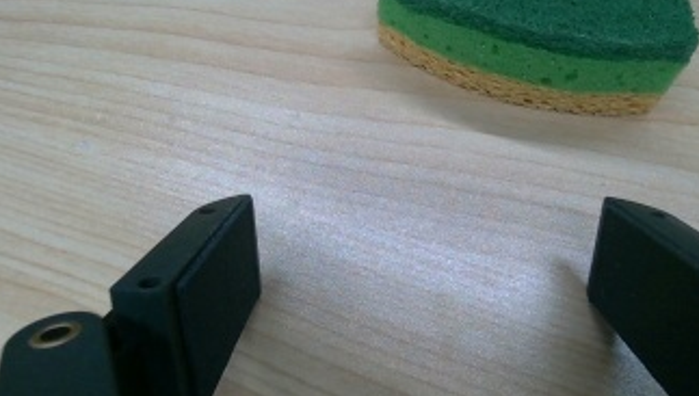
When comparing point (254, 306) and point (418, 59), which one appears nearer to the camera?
point (254, 306)

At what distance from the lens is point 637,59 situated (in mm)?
104

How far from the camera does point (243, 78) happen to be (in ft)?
0.451

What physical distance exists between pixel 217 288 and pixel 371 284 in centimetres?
4.1

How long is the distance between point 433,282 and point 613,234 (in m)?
0.039

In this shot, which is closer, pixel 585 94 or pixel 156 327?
pixel 156 327

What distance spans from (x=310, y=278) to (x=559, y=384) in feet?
0.190

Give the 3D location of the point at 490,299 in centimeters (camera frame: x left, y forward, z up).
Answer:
(-3.1, 10.2, -2.3)

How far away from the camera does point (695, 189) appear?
0.112m

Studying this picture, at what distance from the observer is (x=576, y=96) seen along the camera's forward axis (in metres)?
0.118

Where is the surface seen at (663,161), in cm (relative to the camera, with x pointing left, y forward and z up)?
(-8.2, 11.7, 1.0)

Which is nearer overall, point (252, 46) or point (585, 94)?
point (585, 94)

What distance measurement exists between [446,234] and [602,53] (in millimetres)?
55

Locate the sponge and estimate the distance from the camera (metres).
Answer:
(542, 24), 0.106 metres

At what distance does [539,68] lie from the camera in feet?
0.368

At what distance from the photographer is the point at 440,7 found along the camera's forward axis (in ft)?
0.369

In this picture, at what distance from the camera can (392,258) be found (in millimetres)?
109

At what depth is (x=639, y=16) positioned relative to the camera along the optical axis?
105 millimetres
